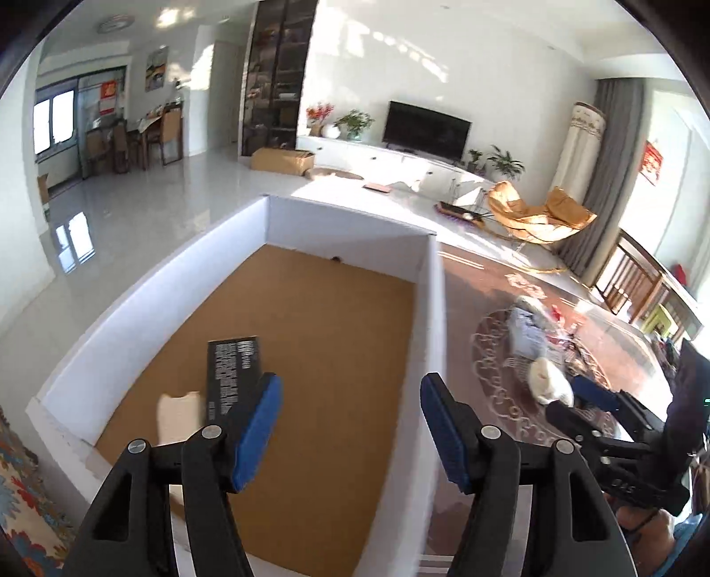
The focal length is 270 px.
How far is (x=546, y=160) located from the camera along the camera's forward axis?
6.722 feet

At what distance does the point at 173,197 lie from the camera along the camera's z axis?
2123mm

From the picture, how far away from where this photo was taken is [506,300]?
47.0 cm

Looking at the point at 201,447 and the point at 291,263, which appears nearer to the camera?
the point at 201,447

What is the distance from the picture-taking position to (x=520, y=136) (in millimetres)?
2026

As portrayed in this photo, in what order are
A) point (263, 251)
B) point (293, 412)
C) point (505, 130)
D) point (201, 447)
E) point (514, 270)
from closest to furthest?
point (201, 447) → point (293, 412) → point (263, 251) → point (514, 270) → point (505, 130)

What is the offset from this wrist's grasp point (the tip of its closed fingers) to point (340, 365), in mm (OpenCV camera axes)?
(-8, 30, 176)

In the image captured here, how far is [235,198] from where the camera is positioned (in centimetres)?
211.5

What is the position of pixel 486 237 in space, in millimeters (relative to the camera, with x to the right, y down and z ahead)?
(1179, -602, 2072)

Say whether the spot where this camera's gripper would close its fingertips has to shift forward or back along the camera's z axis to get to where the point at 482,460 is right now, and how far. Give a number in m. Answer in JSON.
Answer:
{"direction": "back", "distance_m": 0.068}

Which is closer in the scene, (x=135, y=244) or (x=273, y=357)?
(x=273, y=357)

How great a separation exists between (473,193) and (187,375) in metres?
2.91

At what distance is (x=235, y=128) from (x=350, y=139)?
200.8 centimetres

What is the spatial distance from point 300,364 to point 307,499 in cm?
14.9

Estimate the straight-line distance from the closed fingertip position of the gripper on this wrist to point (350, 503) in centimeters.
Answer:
14.7

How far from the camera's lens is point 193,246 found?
0.28m

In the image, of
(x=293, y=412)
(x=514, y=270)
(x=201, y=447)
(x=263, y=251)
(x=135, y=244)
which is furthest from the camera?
(x=135, y=244)

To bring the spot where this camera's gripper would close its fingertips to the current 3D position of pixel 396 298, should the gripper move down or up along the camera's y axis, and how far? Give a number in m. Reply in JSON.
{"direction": "up", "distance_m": 0.049}

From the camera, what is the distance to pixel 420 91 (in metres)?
2.12

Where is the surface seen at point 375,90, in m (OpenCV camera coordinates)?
(0.293, -2.317, 2.222)

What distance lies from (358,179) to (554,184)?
214.2 centimetres

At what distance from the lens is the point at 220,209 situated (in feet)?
6.36

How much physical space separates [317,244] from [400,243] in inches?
5.58

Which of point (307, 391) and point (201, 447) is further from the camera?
point (307, 391)

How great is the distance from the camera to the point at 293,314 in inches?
13.93

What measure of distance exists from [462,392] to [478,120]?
299.7cm

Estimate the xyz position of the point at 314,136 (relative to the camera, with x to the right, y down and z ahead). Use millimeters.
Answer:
(-379, -1927, 2623)
